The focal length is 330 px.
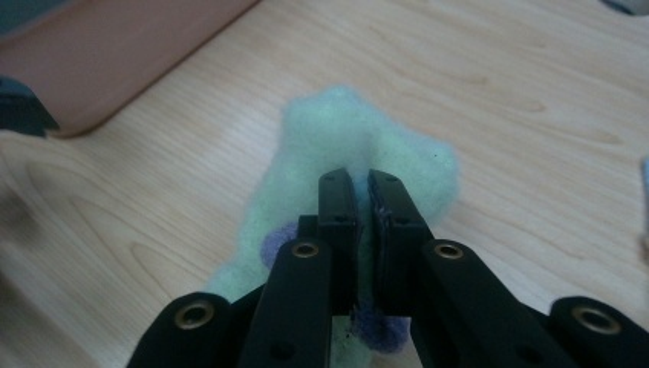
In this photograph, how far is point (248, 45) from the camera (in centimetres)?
24.9

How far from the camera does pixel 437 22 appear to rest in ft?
0.88

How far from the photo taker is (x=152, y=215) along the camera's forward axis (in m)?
0.18

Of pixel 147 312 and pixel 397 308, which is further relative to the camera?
pixel 147 312

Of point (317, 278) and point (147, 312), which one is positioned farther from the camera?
point (147, 312)

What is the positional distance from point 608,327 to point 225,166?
0.603ft

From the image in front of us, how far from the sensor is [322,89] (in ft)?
0.76

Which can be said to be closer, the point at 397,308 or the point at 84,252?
the point at 397,308

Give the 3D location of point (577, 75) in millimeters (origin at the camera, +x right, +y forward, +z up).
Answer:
(188, 244, 80)

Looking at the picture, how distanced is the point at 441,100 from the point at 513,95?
53 mm

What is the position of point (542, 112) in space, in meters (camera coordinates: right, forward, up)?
(0.150, 0.227, 0.049)

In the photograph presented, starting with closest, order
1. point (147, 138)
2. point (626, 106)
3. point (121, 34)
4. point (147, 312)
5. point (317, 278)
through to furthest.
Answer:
point (317, 278) < point (147, 312) < point (121, 34) < point (147, 138) < point (626, 106)

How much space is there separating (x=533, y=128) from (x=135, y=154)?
25.6 cm

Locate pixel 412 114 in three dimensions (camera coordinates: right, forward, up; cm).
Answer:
(5.9, 22.3, 4.6)

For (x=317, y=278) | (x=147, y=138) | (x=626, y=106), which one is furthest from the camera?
(x=626, y=106)

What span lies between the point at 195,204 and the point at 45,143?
10.7cm

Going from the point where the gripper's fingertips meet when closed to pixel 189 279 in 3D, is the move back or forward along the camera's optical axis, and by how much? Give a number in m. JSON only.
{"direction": "forward", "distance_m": 0.057}

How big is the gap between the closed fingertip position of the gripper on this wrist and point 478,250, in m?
0.11

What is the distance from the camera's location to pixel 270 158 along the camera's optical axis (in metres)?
0.20

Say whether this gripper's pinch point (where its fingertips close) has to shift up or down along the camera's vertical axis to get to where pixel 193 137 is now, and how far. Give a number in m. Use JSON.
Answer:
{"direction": "up", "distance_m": 0.036}

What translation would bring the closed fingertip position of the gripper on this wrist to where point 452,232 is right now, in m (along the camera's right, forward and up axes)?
(0.063, 0.073, -0.021)

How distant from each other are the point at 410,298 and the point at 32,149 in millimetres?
239

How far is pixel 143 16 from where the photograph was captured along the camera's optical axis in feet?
0.62

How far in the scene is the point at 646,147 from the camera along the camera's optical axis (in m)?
0.21

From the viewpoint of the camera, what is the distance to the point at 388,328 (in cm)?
8.3

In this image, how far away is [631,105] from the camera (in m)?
0.23

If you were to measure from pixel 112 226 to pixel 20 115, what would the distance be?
0.08 meters
